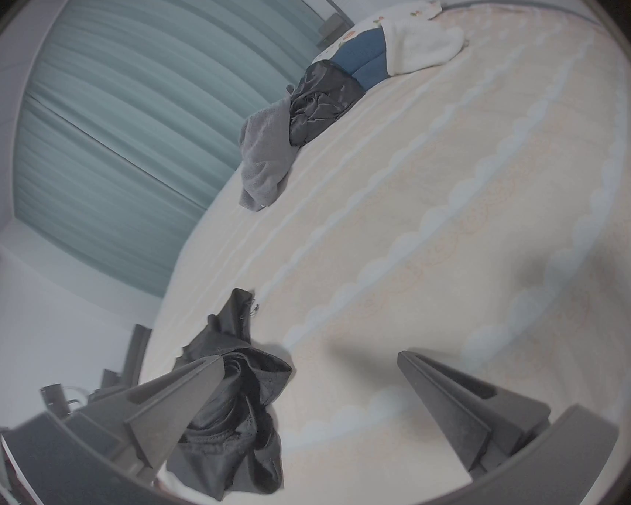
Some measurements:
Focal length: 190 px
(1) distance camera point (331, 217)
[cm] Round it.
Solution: 19 cm
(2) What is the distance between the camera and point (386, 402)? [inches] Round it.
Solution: 3 in
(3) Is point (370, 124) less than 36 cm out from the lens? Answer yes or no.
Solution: yes
